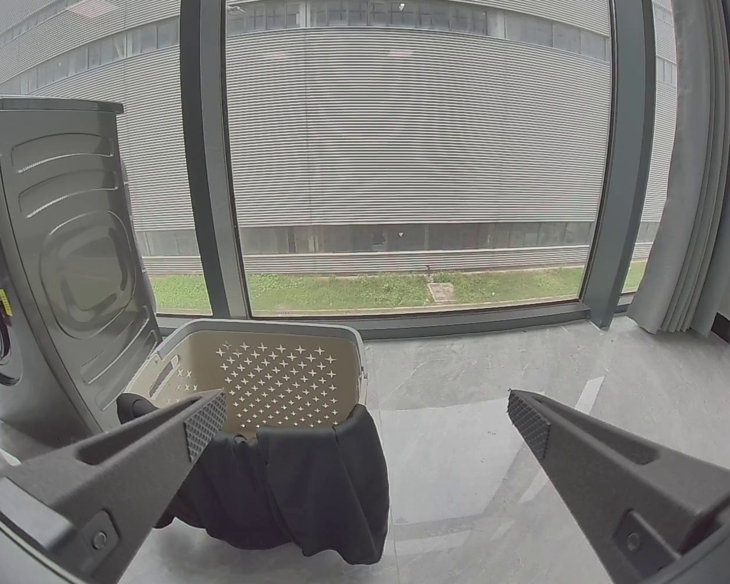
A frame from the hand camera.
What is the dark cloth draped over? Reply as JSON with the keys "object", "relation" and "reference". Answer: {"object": "dark cloth", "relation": "draped over", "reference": "laundry basket"}
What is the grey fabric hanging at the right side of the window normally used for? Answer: Blocking light and giving privacy
Tell me if the garment at 290,486 is nearer to the camera than 19 centimeters. (yes/no) Answer: No
Tell me the distance from the viewpoint to the spot at pixel 210,362. (in cm) Answer: 61.7 centimeters.
camera to the spot at pixel 529,302 distance pls
(in cm) Answer: 119.8 centimeters or so.
Tell me the distance from the viewpoint to the spot at pixel 337,248. (in cm) Answer: Looks like 103.1 centimeters.
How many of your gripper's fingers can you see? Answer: I can see two of my gripper's fingers.
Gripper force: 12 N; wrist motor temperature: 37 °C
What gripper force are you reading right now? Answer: 12 N
